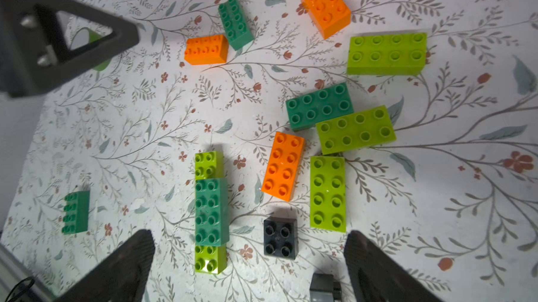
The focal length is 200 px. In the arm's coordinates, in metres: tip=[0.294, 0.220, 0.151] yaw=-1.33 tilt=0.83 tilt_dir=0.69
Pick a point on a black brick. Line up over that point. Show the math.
Black brick: pixel (280, 240)
Going straight down, the gripper lands at: (305, 212)
Gap right in the image ≈ -0.022 m
Gap up in the image ≈ -0.024 m
Image right, in the arm's axes = (cos(yaw), sin(yaw)) = (cos(-1.33), sin(-1.33)) = (0.238, -0.971)
Image up, in the arm's axes = (-sin(yaw), cos(yaw)) = (0.971, 0.238)
Move = gap right × image right + gap up × image up = -0.022 × (0.238, -0.971) + (-0.024) × (0.971, 0.238) = (-0.029, 0.016) m
Goal = tip + move = (0.294, 0.220) + (-0.029, 0.016) = (0.265, 0.236) m
Distance to move = √((-0.029)² + 0.016²) = 0.033 m
Already lined up (within 0.02 m)? 0.033 ≥ 0.02, so no
